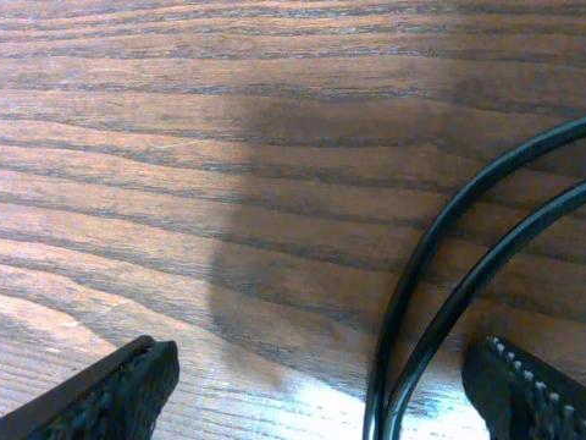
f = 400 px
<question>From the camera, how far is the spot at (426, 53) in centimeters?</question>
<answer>Approximately 9.5 centimetres.</answer>
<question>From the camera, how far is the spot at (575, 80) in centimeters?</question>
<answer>Approximately 8.4 centimetres.</answer>
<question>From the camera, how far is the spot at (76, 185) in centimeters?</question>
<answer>Approximately 13.4 centimetres.</answer>
